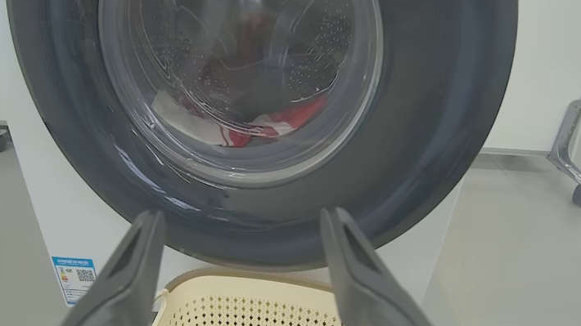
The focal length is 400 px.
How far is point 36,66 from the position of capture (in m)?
0.402

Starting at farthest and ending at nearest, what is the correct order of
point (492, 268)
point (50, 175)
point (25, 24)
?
point (492, 268) > point (50, 175) > point (25, 24)

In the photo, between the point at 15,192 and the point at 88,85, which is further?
the point at 15,192

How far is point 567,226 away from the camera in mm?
1010

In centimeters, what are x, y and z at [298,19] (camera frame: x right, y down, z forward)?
(0.8, -16.0, 45.7)

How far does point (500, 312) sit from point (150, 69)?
27.97 inches

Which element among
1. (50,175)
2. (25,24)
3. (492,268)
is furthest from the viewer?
(492,268)

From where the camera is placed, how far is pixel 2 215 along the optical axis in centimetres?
82.6

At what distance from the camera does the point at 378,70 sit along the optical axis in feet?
1.496

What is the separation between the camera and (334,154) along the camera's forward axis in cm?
46.7

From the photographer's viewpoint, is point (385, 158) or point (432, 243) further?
point (432, 243)

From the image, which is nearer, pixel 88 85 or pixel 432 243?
pixel 88 85

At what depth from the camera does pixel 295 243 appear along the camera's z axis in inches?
17.33

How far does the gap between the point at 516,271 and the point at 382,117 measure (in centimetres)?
59.5

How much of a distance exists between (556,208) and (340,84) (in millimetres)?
882

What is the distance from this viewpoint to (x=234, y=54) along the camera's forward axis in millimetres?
482

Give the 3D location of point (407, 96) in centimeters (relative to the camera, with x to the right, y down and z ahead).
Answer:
(11.8, -6.7, 42.8)

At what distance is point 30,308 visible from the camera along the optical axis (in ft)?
2.027

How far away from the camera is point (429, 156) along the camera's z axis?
41.4cm

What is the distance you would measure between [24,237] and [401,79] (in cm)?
79.4

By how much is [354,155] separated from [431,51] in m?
0.130

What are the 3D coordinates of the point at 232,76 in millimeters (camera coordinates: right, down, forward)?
(-72, -107, 494)

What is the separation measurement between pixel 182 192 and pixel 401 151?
0.251 meters
